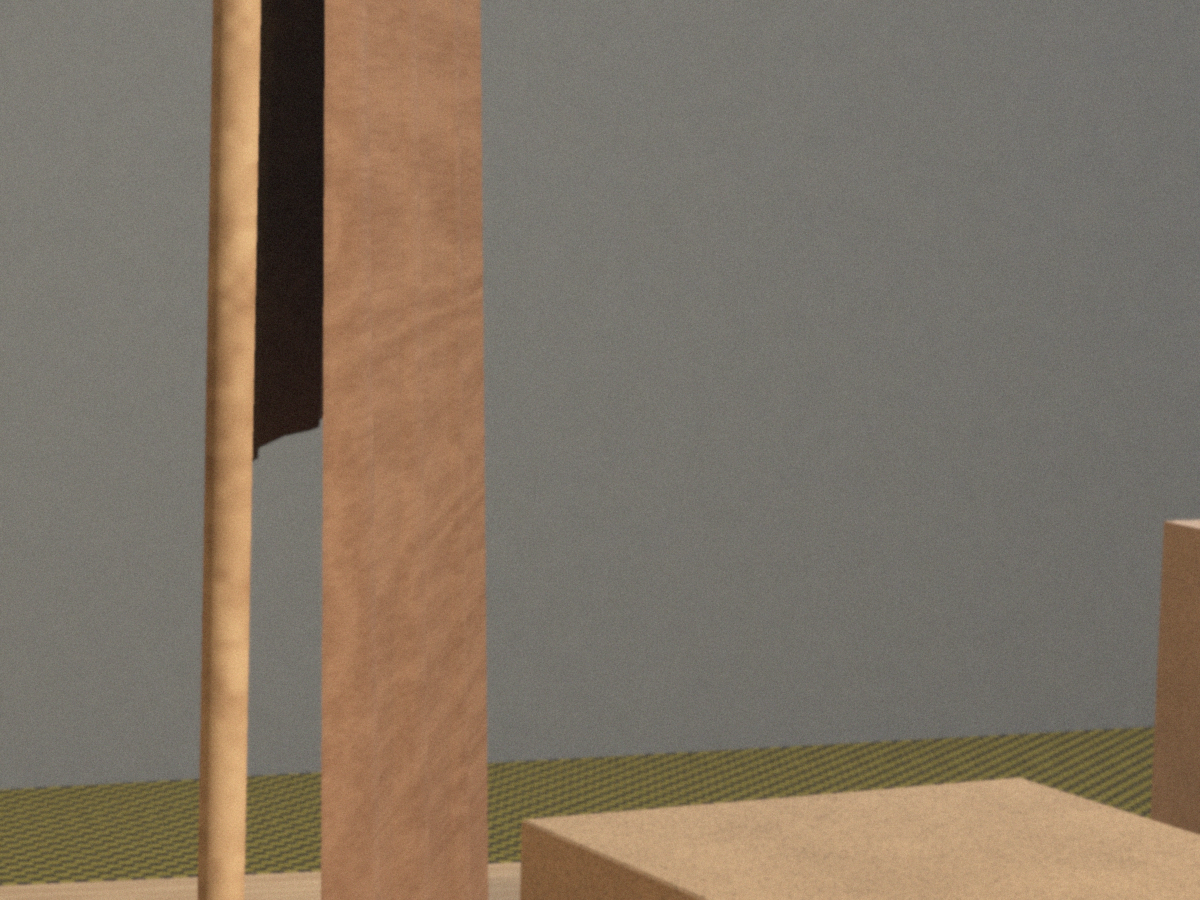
[INFO] the surface at (830,674) depth value: 4.6 meters
[INFO] the surface at (812,881) ↔ the surface at (500,701) distance: 3.5 meters
[INFO] depth at the surface at (473,883): 0.6 meters
[INFO] closest to lens, the surface at (812,881) or the surface at (757,164): the surface at (812,881)
[INFO] distance the surface at (791,580) to the surface at (757,164): 0.6 meters
[INFO] Euclidean distance the surface at (473,883) to the surface at (830,674): 4.0 meters
